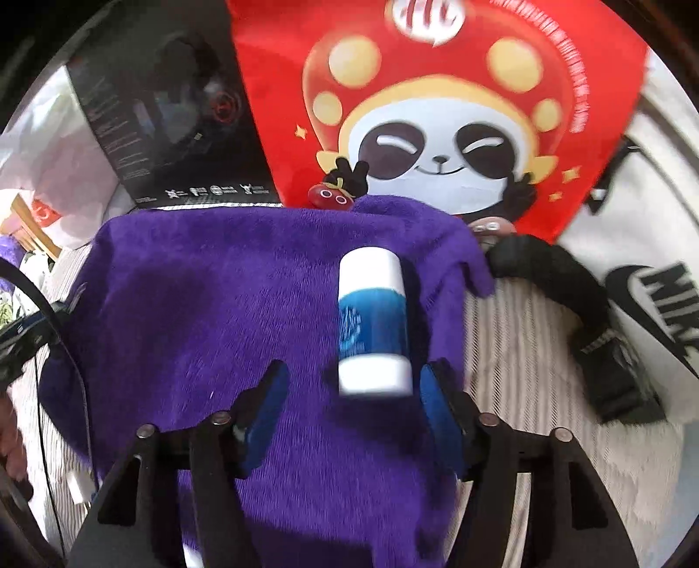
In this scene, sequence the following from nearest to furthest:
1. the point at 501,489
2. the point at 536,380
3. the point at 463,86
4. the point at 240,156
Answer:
the point at 501,489, the point at 463,86, the point at 536,380, the point at 240,156

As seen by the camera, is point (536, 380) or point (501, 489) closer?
point (501, 489)

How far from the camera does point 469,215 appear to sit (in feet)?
0.54

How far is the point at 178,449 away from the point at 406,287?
0.14 meters

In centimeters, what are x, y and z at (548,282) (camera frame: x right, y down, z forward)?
(14.2, -1.1, 16.0)

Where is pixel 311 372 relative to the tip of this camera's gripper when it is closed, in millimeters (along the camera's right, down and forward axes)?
(-26, 6, 17)

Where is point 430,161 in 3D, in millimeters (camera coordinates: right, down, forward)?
(43, -77, 136)

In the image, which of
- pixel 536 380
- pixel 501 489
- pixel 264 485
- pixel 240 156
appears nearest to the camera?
pixel 501 489

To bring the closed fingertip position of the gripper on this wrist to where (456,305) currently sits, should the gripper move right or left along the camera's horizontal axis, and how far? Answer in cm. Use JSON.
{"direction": "right", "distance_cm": 5.0}

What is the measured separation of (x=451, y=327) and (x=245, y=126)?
18.7cm

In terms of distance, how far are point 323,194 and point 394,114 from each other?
0.250 ft

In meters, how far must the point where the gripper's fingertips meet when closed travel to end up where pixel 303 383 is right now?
0.04

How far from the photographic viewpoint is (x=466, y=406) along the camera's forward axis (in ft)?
0.26

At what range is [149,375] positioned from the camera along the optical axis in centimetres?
14.5

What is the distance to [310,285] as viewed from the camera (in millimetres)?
171

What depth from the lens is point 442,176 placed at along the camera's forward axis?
0.468ft

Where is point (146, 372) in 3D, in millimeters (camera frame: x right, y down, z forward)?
(-152, 54, 146)

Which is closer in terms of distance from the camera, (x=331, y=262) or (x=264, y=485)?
(x=264, y=485)

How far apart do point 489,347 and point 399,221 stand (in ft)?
0.32

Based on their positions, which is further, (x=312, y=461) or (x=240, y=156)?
(x=240, y=156)

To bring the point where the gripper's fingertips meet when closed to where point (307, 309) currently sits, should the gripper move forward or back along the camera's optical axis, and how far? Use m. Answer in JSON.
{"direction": "forward", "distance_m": 0.035}

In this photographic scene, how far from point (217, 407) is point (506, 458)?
150mm

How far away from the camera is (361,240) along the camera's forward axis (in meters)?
0.16

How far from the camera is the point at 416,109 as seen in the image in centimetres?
11.1

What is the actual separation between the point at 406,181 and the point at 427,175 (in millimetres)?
14

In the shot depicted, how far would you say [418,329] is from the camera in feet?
0.49

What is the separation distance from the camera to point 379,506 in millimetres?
109
